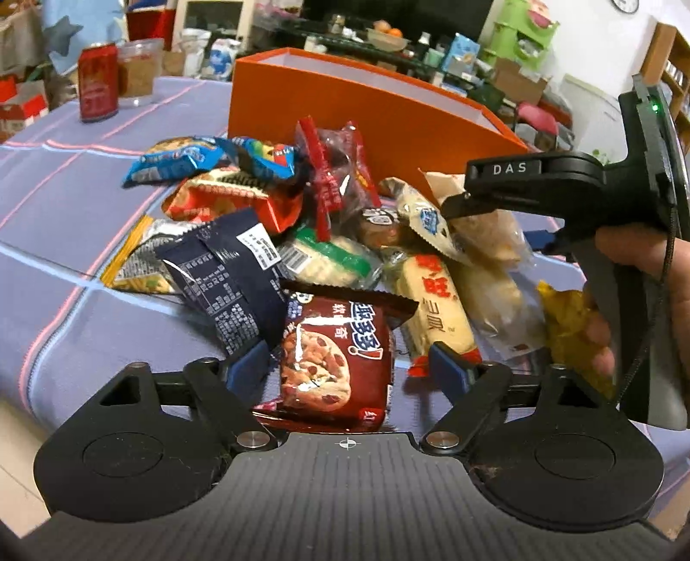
Seen from the camera, of the surface at (353, 96) and the surface at (597, 336) the further one is the surface at (353, 96).
From the camera, the surface at (589, 148) is more distant than the surface at (533, 174) by 130 cm.
From the viewpoint of this photo, the surface at (362, 187) is 23 cm away.
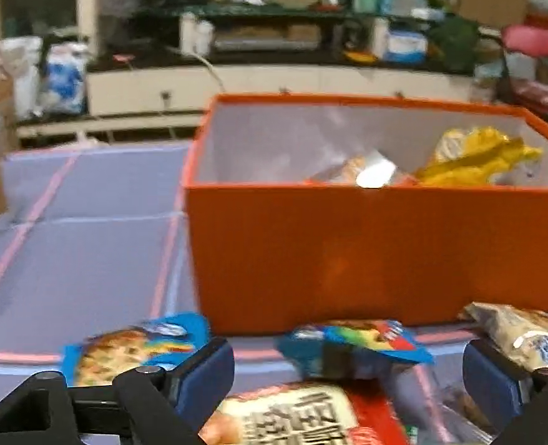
Seen from the camera, of the surface at (110, 183) and the surface at (193, 127) the further one is the surface at (193, 127).
From the camera, the surface at (226, 23) is more distant than the surface at (387, 125) by 117 cm.
From the viewpoint of this photo, the surface at (250, 341) is 28 cm away.
